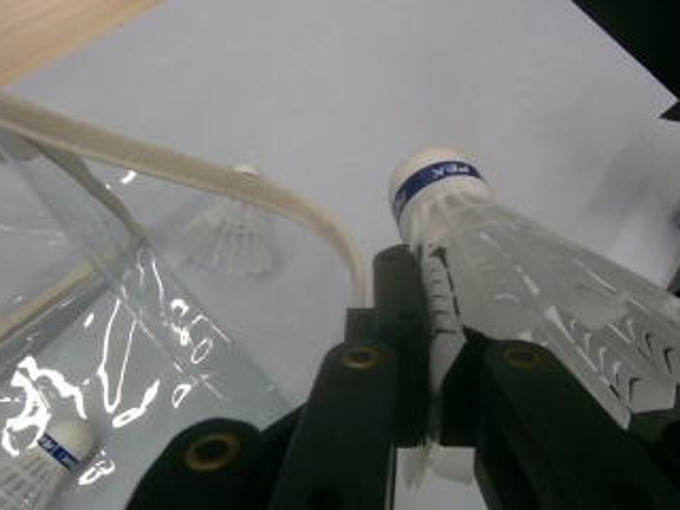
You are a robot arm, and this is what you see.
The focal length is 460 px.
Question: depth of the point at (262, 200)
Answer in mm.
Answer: 189 millimeters

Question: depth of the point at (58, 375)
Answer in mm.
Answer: 305 millimeters

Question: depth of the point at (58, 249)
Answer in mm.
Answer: 326 millimeters

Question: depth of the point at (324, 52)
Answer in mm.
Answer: 414 millimeters

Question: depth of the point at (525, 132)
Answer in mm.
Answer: 434 millimeters

